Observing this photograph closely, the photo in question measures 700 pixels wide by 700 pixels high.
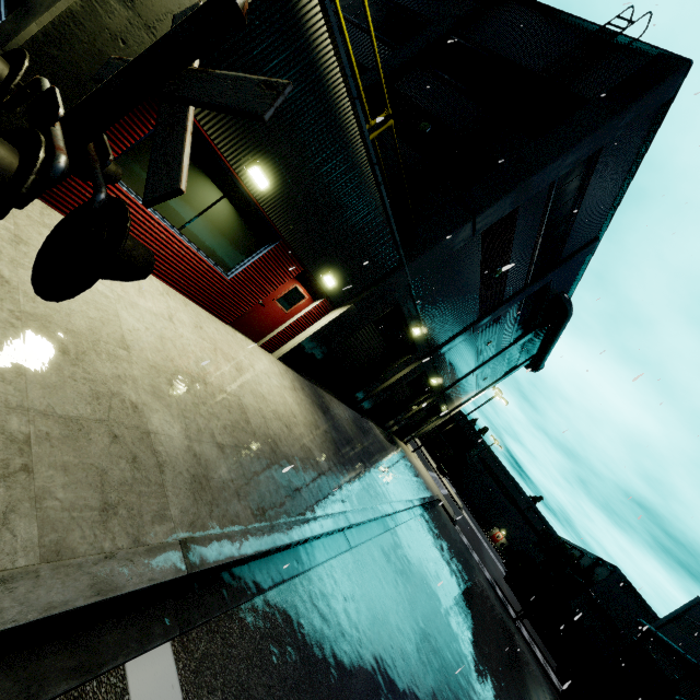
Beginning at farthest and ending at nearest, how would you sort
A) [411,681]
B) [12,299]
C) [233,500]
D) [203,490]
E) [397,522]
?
[397,522]
[411,681]
[233,500]
[203,490]
[12,299]

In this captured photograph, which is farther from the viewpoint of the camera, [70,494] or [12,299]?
[12,299]

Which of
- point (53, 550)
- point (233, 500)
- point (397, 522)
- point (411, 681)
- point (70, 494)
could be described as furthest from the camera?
point (397, 522)

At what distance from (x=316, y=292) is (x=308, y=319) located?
3.28 ft

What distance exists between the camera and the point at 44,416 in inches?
120

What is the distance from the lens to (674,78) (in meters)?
10.3

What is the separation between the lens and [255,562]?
457 centimetres

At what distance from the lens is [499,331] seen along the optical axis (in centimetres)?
2123

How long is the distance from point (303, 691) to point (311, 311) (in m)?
8.16

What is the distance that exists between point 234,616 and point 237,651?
12.5 inches

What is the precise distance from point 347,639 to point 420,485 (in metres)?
19.3

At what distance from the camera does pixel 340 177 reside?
7406 millimetres

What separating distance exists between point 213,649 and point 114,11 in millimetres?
6916

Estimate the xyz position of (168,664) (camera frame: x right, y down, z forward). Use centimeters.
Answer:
(-153, 265, 295)

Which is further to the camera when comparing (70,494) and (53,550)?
(70,494)

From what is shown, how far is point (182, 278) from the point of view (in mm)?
7328

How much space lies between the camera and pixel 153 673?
2807 millimetres

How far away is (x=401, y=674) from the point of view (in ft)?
20.6

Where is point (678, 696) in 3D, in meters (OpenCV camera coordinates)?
(22.92, 24.14, 24.41)

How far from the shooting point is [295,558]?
5457 mm

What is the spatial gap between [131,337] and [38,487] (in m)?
2.65

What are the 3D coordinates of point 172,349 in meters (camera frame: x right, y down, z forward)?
(-2.88, -0.01, 5.67)

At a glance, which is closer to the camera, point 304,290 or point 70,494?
point 70,494
